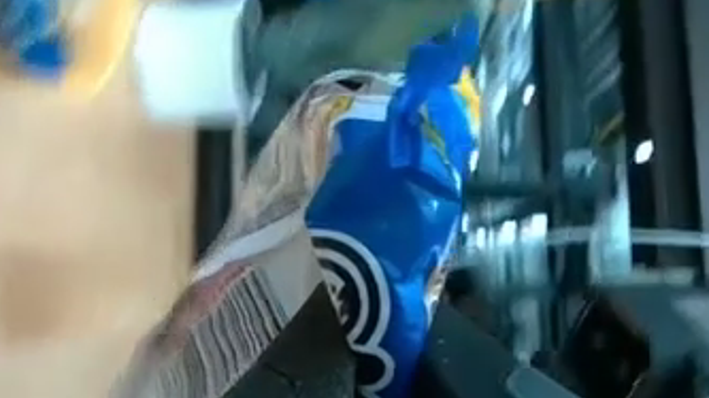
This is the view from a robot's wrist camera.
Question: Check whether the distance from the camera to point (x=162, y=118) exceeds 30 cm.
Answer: yes

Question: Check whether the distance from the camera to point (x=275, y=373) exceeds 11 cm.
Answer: no

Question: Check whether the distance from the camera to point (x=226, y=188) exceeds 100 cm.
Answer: no

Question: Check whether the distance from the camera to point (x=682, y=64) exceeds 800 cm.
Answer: no

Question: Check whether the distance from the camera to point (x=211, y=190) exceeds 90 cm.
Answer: no

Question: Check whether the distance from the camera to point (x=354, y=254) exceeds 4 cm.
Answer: yes

